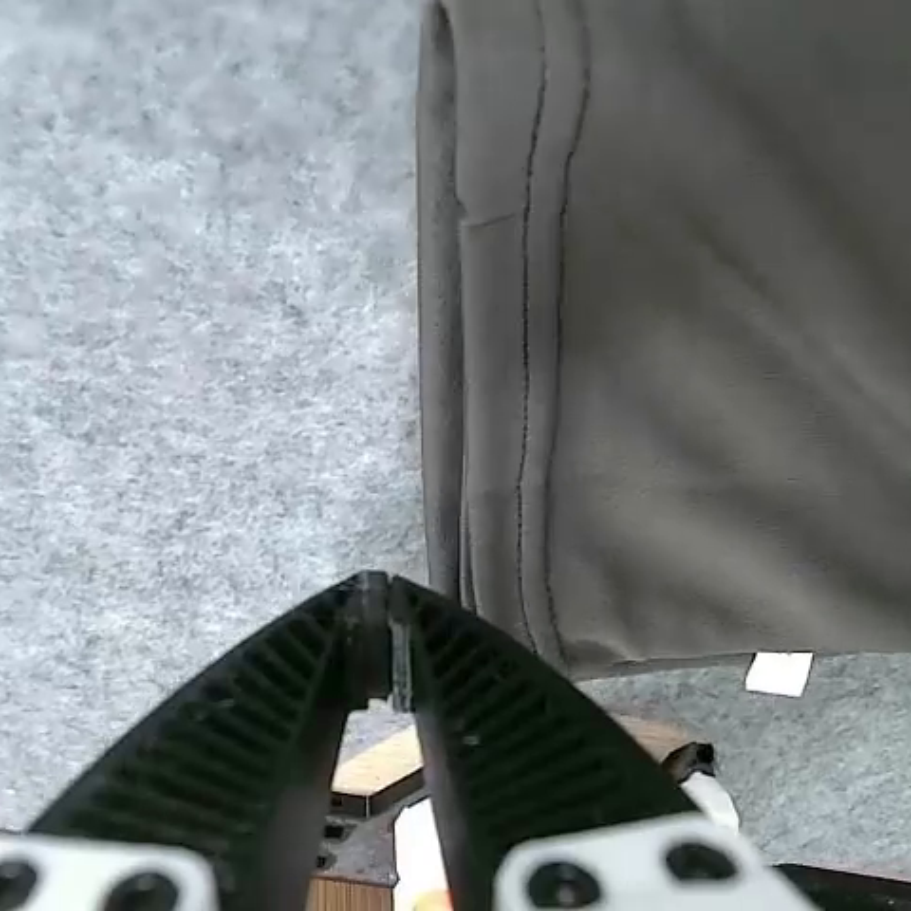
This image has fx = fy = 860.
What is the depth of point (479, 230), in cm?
15.3
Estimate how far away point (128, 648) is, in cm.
21.1
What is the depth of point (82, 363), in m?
0.164
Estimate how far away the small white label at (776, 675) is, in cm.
24.0
